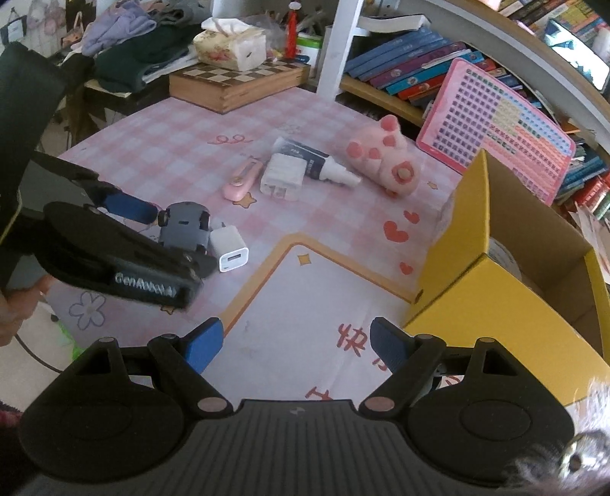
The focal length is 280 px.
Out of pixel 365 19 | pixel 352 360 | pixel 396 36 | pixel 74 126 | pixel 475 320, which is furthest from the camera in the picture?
pixel 74 126

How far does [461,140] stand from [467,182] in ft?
0.786

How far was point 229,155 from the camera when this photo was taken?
0.350 meters

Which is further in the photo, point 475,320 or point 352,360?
point 352,360

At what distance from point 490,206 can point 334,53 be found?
40.9 centimetres

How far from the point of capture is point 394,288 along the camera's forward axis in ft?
0.889

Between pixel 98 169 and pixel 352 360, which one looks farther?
pixel 98 169

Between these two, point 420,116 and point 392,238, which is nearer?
point 392,238

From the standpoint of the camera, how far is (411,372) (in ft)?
0.230

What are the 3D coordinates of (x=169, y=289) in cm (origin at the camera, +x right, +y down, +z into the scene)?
(-5.8, 1.6, 12.1)

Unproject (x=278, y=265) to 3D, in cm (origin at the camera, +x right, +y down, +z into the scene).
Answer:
(-1.6, 1.0, 26.2)

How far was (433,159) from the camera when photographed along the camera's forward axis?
46.9 centimetres

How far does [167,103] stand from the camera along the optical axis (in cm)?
42.2

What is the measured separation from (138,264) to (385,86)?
62.2 cm

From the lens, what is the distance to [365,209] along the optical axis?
334mm

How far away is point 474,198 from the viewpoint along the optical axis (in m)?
0.225

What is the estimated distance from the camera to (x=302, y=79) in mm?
554

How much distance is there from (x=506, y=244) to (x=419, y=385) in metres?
0.381

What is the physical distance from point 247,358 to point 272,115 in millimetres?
393

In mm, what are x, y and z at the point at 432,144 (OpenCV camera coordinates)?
(259, -209, 464)

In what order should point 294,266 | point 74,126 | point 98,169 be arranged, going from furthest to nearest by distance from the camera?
point 74,126, point 98,169, point 294,266

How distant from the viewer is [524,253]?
0.315m

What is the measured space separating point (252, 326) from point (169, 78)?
0.468 metres
